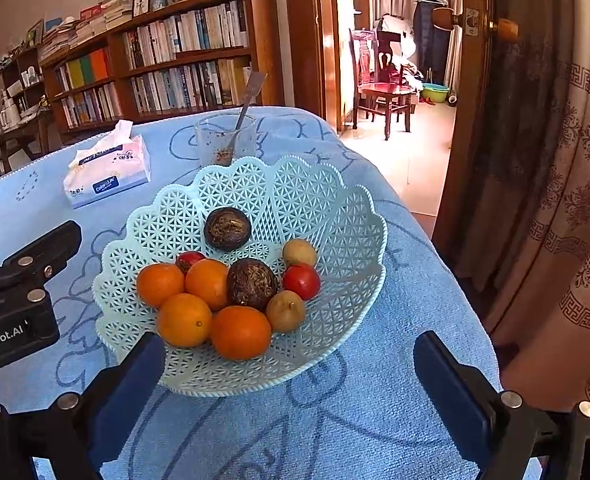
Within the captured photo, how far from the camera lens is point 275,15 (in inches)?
42.01

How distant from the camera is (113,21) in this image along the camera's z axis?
1.035 metres

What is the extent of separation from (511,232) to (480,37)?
659 mm

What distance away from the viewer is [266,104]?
3.810 ft

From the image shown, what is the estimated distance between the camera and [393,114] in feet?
9.028

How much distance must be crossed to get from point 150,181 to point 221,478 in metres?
0.372

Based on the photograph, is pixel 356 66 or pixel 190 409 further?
pixel 356 66

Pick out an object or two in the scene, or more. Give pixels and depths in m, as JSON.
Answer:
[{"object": "mint lattice basket", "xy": [331, 200], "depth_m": 0.252}]

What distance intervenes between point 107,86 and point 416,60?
3.853 meters

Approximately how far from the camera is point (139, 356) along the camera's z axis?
3.43 inches

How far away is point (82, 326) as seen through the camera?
0.218 meters

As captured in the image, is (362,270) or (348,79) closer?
(362,270)

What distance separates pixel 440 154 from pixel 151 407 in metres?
2.588

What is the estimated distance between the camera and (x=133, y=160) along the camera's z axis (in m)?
0.369

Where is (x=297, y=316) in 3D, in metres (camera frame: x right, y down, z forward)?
(0.002, 0.049, 0.198)

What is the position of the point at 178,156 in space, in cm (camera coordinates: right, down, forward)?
(-17.8, -12.9, 44.4)

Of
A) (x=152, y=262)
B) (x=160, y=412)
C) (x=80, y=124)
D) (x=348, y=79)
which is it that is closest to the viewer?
(x=160, y=412)

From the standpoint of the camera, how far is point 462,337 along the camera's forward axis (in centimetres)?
16.9
